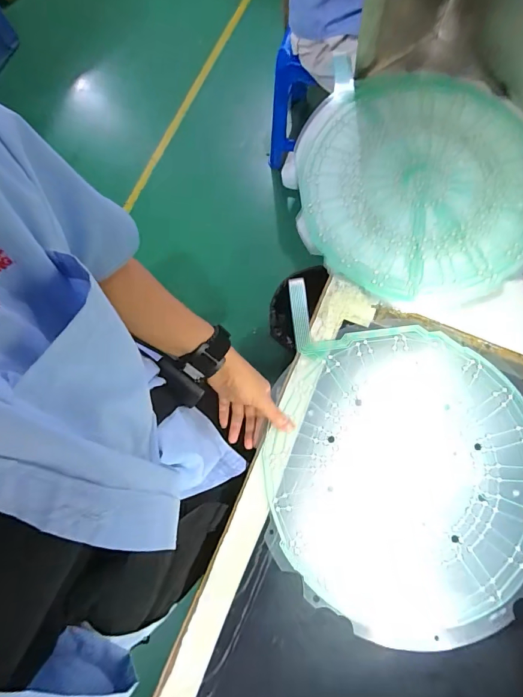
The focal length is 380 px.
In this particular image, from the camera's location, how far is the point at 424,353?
50.0 cm

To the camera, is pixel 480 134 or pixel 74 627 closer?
pixel 74 627

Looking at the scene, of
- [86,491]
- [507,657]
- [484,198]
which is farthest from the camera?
[484,198]

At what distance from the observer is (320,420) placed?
495mm

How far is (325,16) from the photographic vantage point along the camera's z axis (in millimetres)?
919

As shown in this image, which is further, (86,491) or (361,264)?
(361,264)

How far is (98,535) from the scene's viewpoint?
18.6 cm

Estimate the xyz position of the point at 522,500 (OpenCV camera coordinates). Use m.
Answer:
(0.313, 0.181, 0.454)

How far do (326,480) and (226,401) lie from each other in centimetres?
17.4

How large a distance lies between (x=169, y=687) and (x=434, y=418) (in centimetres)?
44.7

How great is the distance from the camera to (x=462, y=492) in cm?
46.4

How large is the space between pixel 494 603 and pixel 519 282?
1.273 ft

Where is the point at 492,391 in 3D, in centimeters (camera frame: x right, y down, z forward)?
(29.5, 5.5, 48.1)

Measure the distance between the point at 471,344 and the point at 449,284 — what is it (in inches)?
3.35

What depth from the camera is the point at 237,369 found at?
1.553 feet

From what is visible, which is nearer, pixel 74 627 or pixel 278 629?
pixel 74 627

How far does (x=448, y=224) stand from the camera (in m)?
0.51

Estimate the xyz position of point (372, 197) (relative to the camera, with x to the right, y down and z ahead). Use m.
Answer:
(0.160, -0.218, 0.532)

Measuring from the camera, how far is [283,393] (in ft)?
1.66

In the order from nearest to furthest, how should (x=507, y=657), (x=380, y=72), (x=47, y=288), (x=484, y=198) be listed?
(x=47, y=288) < (x=507, y=657) < (x=484, y=198) < (x=380, y=72)

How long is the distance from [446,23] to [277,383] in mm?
630

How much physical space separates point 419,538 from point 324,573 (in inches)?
4.75

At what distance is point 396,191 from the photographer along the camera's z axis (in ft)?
1.73
